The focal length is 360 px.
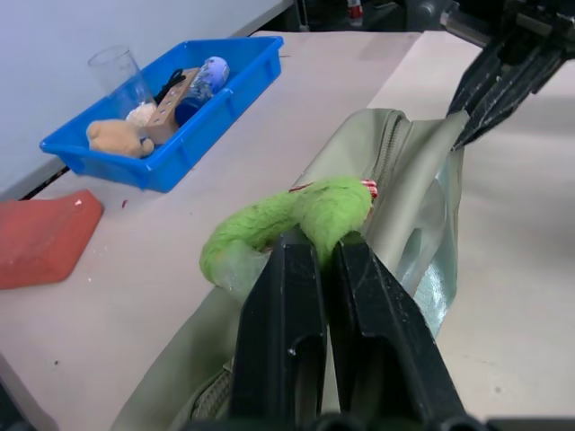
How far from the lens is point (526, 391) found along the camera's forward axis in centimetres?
22.5

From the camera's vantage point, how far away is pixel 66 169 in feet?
2.225

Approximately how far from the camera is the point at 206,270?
4.48 inches

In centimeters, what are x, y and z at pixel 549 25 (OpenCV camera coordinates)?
(13.3, -9.7, 17.7)

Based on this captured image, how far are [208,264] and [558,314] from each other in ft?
0.879

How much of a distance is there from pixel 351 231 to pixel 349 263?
0.61 inches

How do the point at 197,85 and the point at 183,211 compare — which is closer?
the point at 183,211

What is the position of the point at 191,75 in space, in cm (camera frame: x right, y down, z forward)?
(-16.7, -24.8, 61.9)

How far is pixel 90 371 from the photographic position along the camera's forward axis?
307 mm

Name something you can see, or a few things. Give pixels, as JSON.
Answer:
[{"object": "plush keychain", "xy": [287, 225]}]

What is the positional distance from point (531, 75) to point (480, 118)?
0.034 metres

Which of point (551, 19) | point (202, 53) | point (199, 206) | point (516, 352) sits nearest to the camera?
point (551, 19)

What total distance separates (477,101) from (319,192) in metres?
0.137

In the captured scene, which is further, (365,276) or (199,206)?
(199,206)

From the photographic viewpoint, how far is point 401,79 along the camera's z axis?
21.07 inches

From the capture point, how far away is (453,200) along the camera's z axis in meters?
0.167

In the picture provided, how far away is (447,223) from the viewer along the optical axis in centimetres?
16.6

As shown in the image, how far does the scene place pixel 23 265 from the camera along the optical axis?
37.5 centimetres
